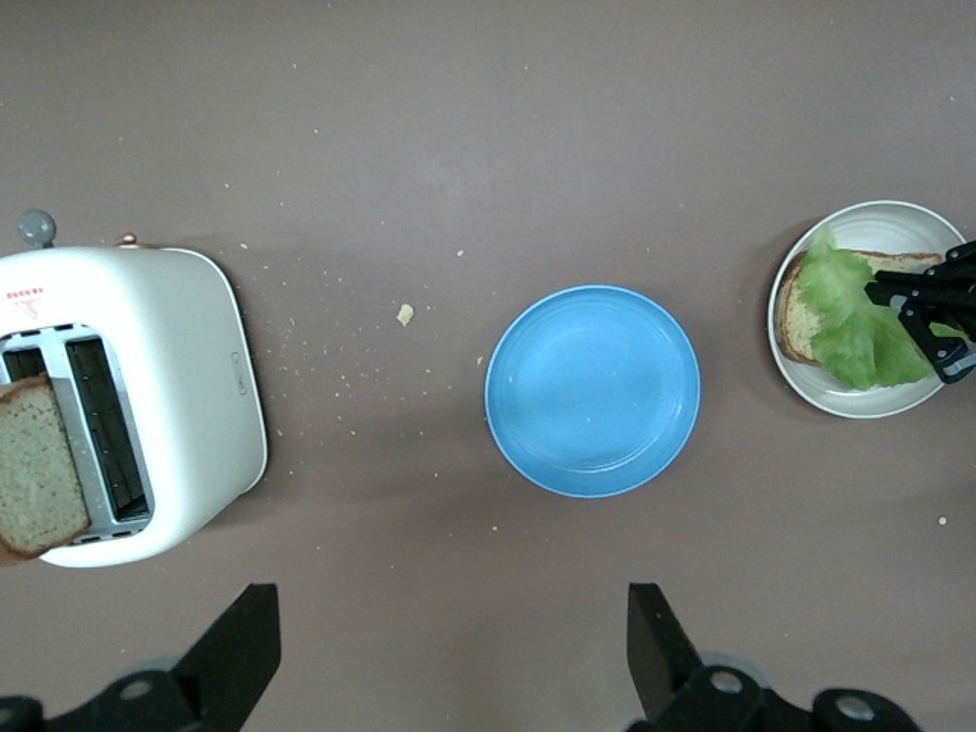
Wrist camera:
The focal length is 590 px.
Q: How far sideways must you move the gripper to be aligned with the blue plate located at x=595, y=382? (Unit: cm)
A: I'd say 10.7 centimeters right.
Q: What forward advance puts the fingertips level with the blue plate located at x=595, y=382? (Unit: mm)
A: Around 400 millimeters forward.
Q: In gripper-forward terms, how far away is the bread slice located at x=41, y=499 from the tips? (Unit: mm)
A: Estimated 206 millimeters.
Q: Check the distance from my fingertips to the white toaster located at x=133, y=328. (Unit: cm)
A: The white toaster located at x=133, y=328 is 33.3 centimeters away.
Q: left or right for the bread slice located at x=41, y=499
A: Easy: left.
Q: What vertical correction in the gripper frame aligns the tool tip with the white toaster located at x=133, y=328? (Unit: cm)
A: Move 7.1 centimeters up.
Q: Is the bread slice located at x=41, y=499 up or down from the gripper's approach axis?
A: Move the gripper down.
